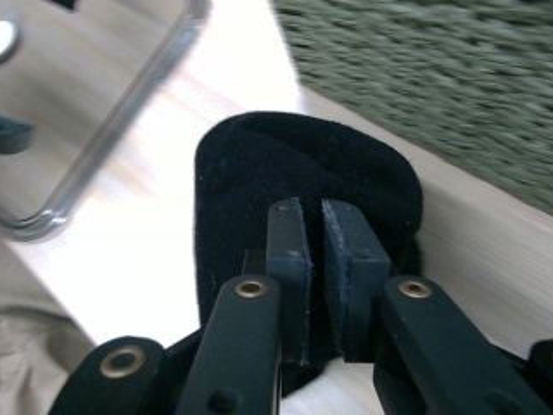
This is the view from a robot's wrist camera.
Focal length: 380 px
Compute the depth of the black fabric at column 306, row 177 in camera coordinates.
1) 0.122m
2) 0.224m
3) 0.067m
1

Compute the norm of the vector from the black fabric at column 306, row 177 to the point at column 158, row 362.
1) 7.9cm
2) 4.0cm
1

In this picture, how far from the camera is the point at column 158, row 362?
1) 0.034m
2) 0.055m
2

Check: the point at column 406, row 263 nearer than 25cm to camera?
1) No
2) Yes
2

